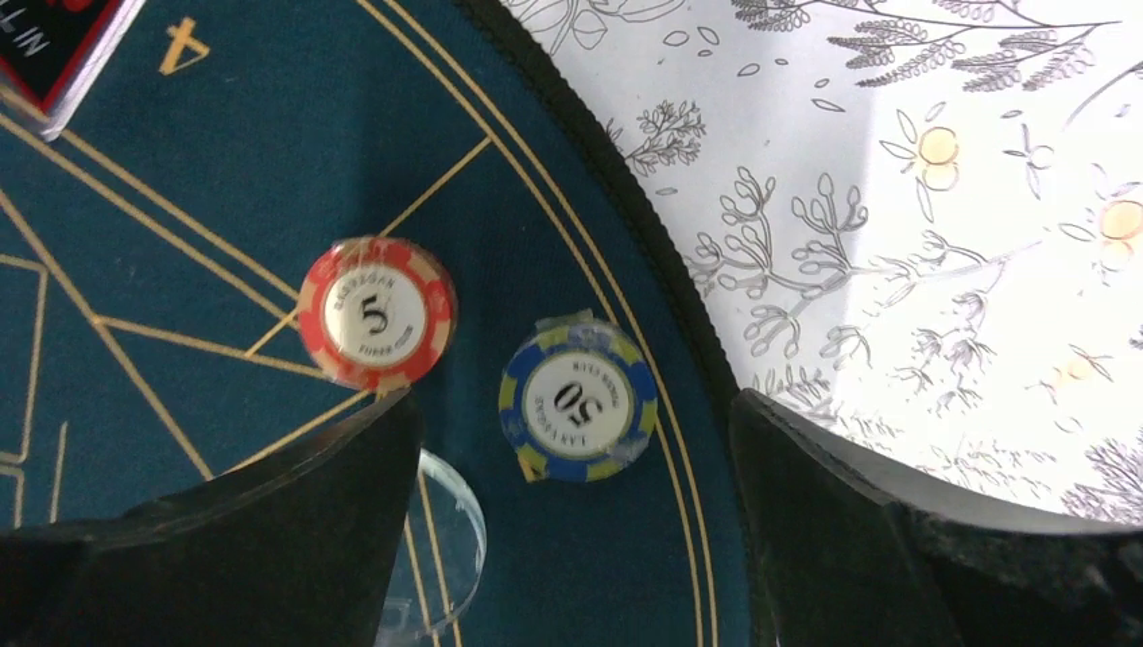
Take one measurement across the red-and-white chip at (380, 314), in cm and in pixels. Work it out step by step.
Actual size ≈ 4.1 cm
Opposite edges: (298, 314), (456, 314)
Apparent size = 456 - 298 = 158 px
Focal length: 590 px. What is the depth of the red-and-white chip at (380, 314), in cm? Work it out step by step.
Distance from the camera = focal length × actual size / apparent size = 590 × 4.1 / 158 = 15.3 cm
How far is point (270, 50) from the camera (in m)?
0.153
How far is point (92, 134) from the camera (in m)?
0.156
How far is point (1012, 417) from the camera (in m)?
0.175
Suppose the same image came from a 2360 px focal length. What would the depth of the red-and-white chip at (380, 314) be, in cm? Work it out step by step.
Distance from the camera = focal length × actual size / apparent size = 2360 × 4.1 / 158 = 61.2 cm
